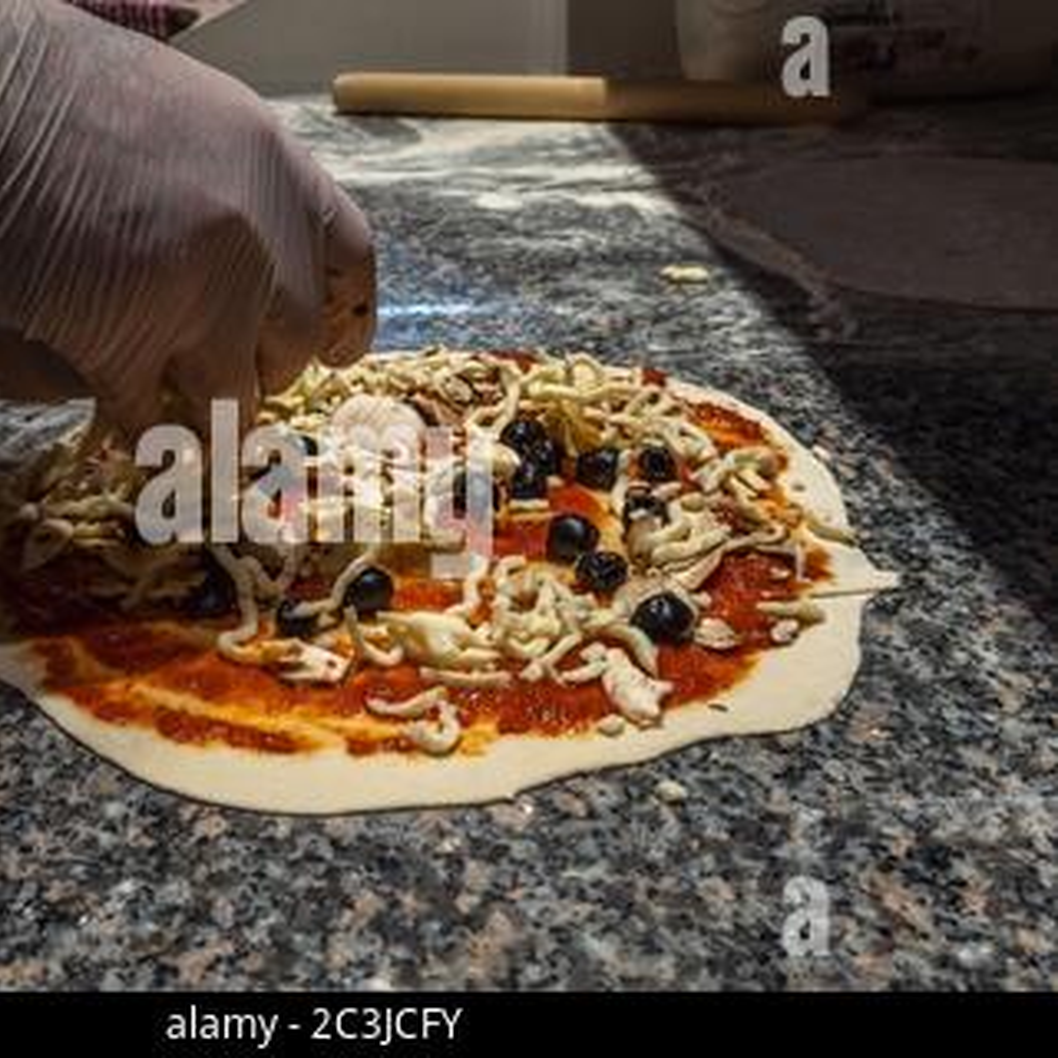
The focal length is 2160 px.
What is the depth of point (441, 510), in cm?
89.9
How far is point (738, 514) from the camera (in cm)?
88.1
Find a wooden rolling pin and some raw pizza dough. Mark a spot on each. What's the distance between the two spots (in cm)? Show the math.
Wooden rolling pin: at (586, 100), depth ~ 152.8 cm
Raw pizza dough: at (444, 778), depth ~ 74.3 cm
Difference across the image ~ 41.7 cm
Depth difference = 152.8 - 74.3 = 78.5 cm
Distance = sqrt(difference across the image**2 + depth difference**2) = sqrt(41.7**2 + 78.5**2) = 88.9 cm
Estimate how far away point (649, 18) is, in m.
1.655
